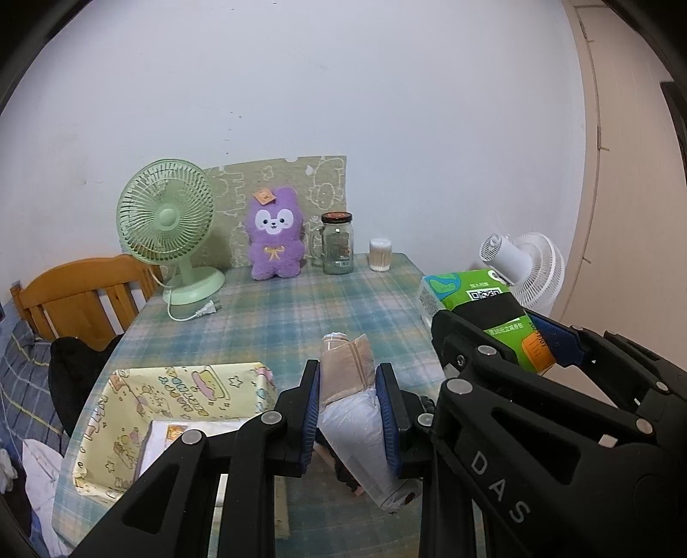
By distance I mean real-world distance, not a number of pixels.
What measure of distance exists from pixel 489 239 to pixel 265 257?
2.070 feet

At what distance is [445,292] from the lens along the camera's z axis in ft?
0.430

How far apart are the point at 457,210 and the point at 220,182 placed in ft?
2.289

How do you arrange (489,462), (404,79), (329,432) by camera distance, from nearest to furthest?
(489,462)
(329,432)
(404,79)

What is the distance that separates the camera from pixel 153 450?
0.219 m

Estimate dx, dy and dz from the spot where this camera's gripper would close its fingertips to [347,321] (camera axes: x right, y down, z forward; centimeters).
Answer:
(0.3, 0.3, 34.7)

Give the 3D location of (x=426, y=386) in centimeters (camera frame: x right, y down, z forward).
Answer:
(11.1, 11.9, 34.1)

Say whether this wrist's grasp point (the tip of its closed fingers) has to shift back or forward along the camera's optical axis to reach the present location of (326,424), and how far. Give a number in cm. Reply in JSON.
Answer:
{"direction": "back", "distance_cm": 3.1}

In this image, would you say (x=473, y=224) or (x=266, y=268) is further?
(x=473, y=224)

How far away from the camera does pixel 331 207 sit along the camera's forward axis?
677 mm

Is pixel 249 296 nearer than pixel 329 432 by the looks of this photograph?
No

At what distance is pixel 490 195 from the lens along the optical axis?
74.6 centimetres

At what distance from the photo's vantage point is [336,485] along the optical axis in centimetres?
22.5

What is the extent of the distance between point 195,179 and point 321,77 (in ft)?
1.331

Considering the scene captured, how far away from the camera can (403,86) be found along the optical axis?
1.738 feet

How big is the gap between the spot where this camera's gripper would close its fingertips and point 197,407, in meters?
0.226

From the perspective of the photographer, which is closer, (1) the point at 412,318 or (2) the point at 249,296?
(1) the point at 412,318

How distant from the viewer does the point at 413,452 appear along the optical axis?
0.212 ft

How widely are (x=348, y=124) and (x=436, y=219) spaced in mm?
386

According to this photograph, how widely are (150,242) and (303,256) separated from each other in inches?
15.70

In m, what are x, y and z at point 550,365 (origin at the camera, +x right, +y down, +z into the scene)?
(0.102, 0.032, 0.100)

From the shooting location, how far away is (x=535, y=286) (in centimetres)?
62.1

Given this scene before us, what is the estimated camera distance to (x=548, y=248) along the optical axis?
23.89 inches

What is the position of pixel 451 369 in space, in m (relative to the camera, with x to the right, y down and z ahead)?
(0.049, 0.033, 0.114)

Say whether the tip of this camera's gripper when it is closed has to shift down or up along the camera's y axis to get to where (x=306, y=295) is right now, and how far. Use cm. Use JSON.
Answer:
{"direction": "up", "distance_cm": 4.4}

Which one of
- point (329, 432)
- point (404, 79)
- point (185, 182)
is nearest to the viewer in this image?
point (329, 432)

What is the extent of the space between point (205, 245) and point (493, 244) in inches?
32.10
